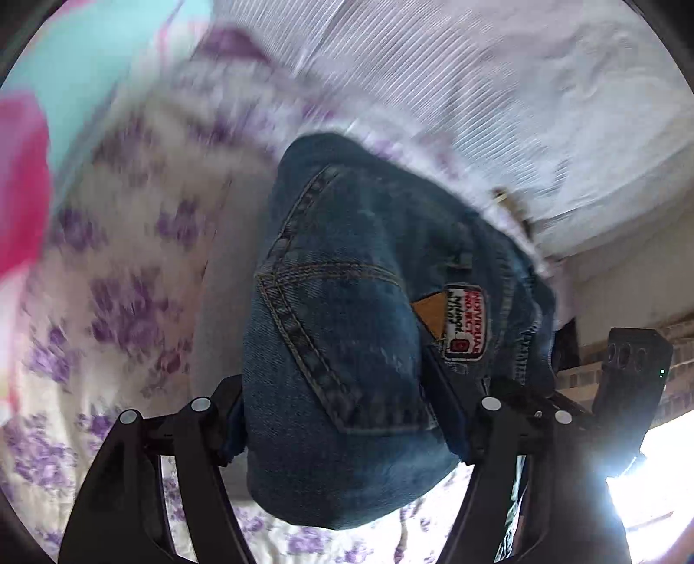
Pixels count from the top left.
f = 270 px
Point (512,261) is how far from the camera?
5.5 in
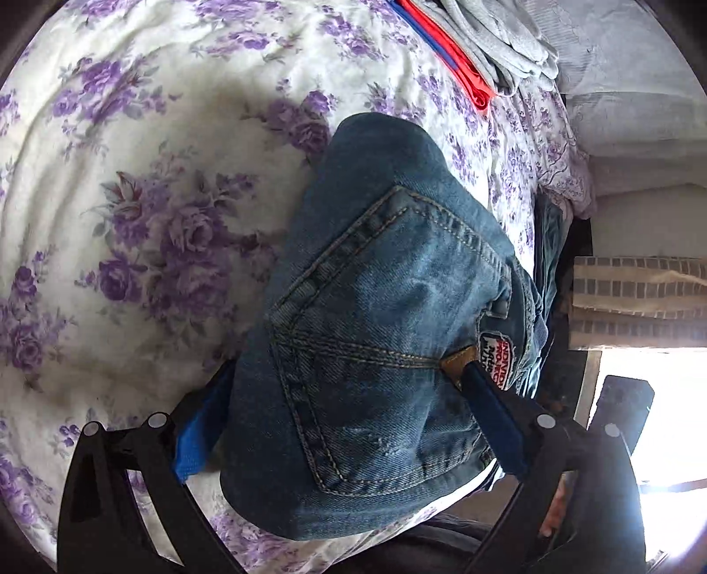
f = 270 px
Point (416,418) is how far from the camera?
3.3 in
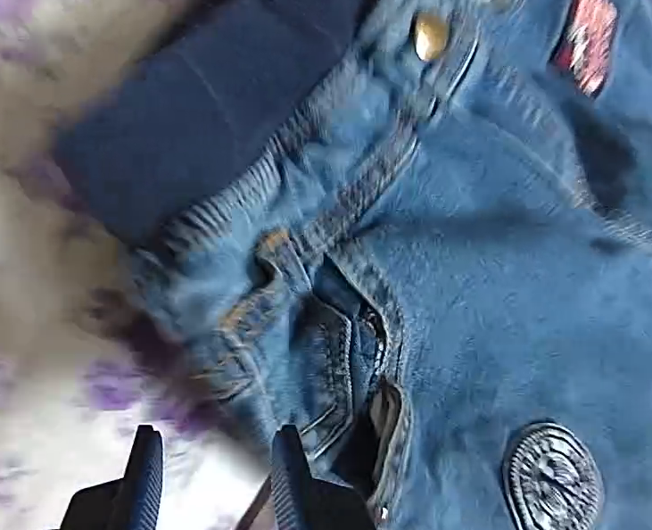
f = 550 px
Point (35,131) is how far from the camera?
6.6 in
